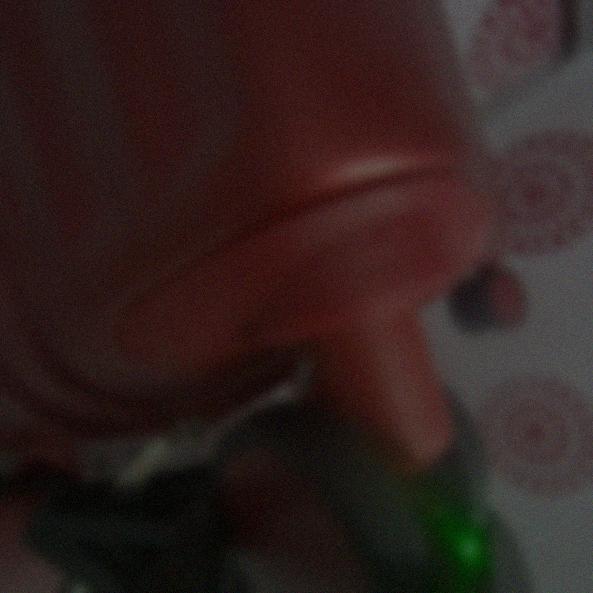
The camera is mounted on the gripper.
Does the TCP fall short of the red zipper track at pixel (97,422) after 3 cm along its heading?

Yes

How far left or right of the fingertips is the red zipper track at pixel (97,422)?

8 cm to the left

